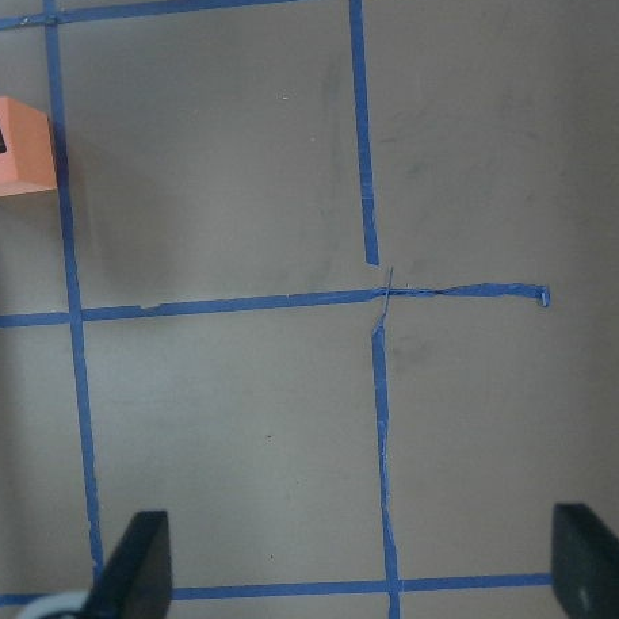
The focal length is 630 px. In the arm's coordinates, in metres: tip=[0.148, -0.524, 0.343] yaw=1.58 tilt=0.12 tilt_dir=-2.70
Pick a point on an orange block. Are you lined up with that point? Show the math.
Orange block: at (23, 171)
Going straight down, the gripper lands at: (352, 370)
Error right in the image ~ -0.237 m
Error up in the image ~ 0.156 m
Image right, in the arm's axes = (cos(yaw), sin(yaw)) = (cos(1.58), sin(1.58)) = (-0.009, 1.000)
Image up, in the arm's axes = (-sin(yaw), cos(yaw)) = (-1.000, -0.009)
Move = error right * image right + error up * image up = -0.237 * (-0.009, 1.000) + 0.156 * (-1.000, -0.009) = (-0.154, -0.238) m
New position = tip + move = (0.148, -0.524) + (-0.154, -0.238) = (-0.006, -0.762) m
Length of the move = sqrt((-0.154)**2 + (-0.238)**2) = 0.283 m
Lined up (within 0.02 m)? 0.283 >= 0.02, so no
